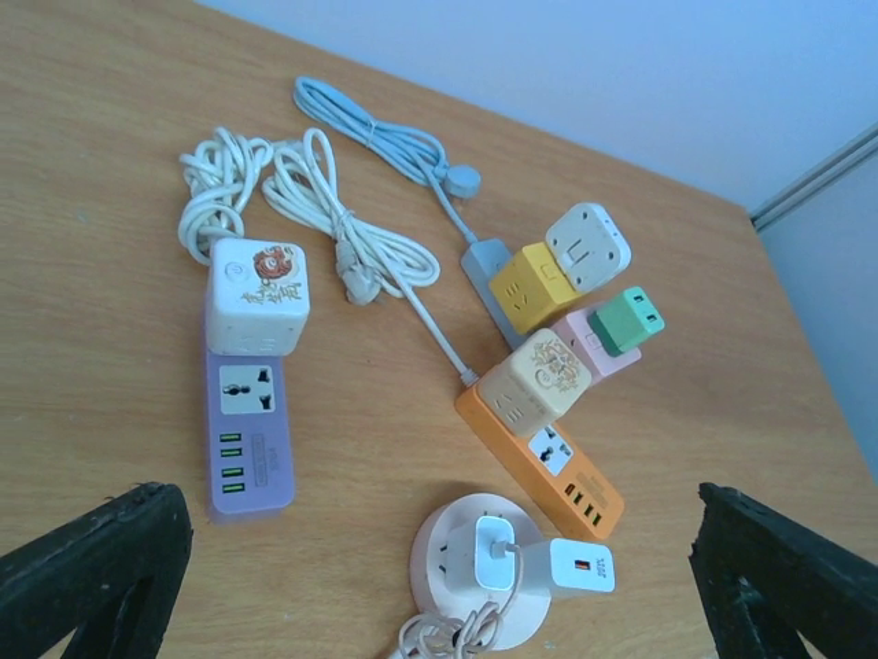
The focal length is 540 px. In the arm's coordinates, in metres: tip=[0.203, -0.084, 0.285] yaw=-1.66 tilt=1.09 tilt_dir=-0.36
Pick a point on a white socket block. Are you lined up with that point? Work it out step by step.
White socket block: at (257, 301)
Going straight down, the gripper lands at: (220, 619)
Offset right in the picture ≈ -0.025 m (measured in the arm's xy plane; from this camera angle, the point appears right of the landing spot)
Offset up in the picture ≈ 0.160 m
Picture right, in the arm's axes = (cos(yaw), sin(yaw)) = (cos(-1.66), sin(-1.66)) = (-0.089, -0.996)
Picture up, in the arm's axes = (-sin(yaw), cos(yaw)) = (0.996, -0.089)
Move = offset right · picture right + offset up · picture up = -0.025 · (-0.089, -0.996) + 0.160 · (0.996, -0.089) = (0.162, 0.011) m
Target = tip + move = (0.203, -0.084) + (0.162, 0.011) = (0.365, -0.073) m
Distance to move = √(0.162² + 0.011²) = 0.162 m
Lined up (within 0.02 m)? 0.162 ≥ 0.02, so no
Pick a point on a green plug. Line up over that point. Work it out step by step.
Green plug: at (626, 321)
Going straight down, the gripper lands at: (220, 619)
Offset right in the picture ≈ 0.240 m
Offset up in the picture ≈ 0.207 m
Picture right, in the arm's axes = (cos(yaw), sin(yaw)) = (cos(-1.66), sin(-1.66)) = (-0.089, -0.996)
Picture up, in the arm's axes = (-sin(yaw), cos(yaw)) = (0.996, -0.089)
Move = offset right · picture right + offset up · picture up = 0.240 · (-0.089, -0.996) + 0.207 · (0.996, -0.089) = (0.185, -0.257) m
Target = tip + move = (0.203, -0.084) + (0.185, -0.257) = (0.388, -0.341) m
Distance to move = √(0.185² + (-0.257)²) = 0.317 m
Lined up before moving (within 0.02 m)? 0.317 ≥ 0.02, so no
